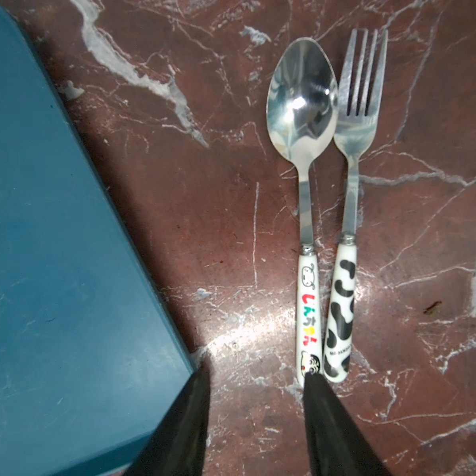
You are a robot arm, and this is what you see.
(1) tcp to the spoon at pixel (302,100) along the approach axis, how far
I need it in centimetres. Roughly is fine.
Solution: 8
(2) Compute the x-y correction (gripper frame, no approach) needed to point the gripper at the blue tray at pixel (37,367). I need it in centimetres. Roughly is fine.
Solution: 14 to the left and 6 down
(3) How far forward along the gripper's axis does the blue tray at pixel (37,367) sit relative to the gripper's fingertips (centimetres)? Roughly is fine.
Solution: 6
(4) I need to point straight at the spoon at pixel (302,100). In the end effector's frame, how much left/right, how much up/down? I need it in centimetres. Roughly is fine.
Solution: 2 to the right and 8 up
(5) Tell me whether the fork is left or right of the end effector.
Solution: right
